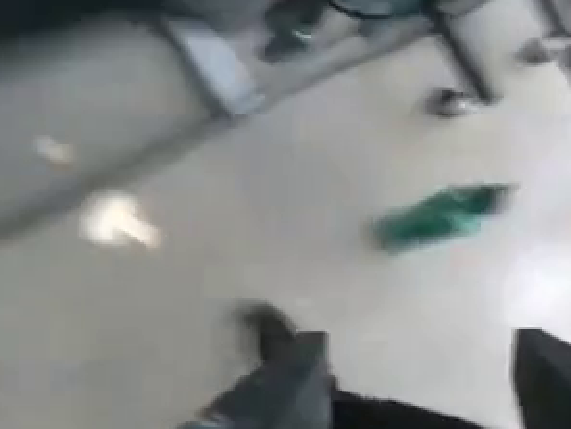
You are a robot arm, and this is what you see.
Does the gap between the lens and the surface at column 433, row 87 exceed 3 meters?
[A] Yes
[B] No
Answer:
[B] No
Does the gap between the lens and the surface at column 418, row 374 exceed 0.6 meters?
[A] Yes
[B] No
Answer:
[A] Yes
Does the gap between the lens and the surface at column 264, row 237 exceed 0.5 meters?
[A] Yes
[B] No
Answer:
[A] Yes
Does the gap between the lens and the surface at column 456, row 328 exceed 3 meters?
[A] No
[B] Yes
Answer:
[A] No
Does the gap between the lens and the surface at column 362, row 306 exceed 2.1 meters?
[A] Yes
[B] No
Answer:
[B] No
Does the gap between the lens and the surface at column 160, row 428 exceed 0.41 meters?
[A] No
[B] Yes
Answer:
[B] Yes
